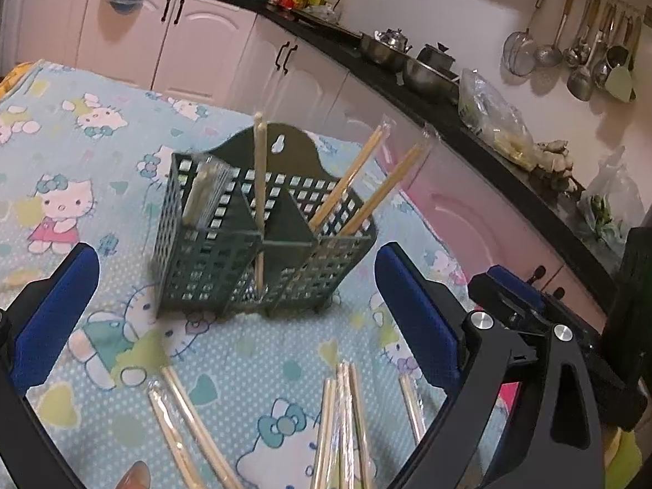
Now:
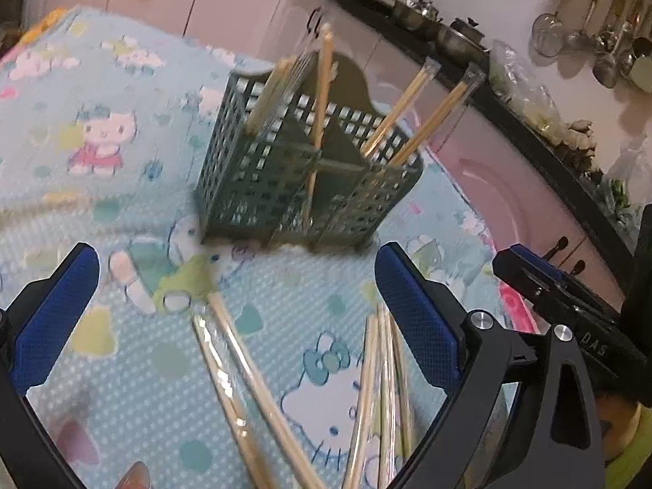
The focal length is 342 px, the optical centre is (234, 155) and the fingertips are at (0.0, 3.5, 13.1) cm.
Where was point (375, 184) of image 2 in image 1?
[326, 254]
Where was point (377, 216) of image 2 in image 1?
[333, 279]
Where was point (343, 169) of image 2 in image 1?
[290, 246]
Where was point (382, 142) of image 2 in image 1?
[337, 206]
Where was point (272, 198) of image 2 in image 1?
[225, 266]
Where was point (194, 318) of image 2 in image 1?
[149, 391]
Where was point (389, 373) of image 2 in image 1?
[347, 431]
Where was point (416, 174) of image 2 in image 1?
[370, 240]
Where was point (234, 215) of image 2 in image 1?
[184, 294]
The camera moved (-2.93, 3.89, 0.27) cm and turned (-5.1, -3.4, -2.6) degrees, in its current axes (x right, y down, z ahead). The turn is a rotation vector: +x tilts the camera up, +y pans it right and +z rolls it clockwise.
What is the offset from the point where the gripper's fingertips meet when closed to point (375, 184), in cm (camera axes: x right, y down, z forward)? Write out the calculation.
Same point in image 1: (326, 254)
Lens distortion: too large to triangulate
Estimated depth ~ 27.3 cm
Right of the camera ~ 12.0 cm
Down from the camera ~ 2.4 cm
Offset = (right, down, depth) - fingertips = (12.0, 2.4, 27.3) - (0.0, 3.5, 13.1) = (12.0, -1.1, 14.2) cm
Between the fingers? no
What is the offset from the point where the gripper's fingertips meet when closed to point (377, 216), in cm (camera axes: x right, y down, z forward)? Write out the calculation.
Same point in image 1: (333, 279)
Lens distortion: too large to triangulate
Estimated depth ~ 30.4 cm
Right of the camera ~ 13.6 cm
Down from the camera ~ 5.8 cm
Offset = (right, down, depth) - fingertips = (13.6, 5.8, 30.4) - (0.0, 3.5, 13.1) = (13.6, 2.3, 17.3) cm
Between the fingers? no
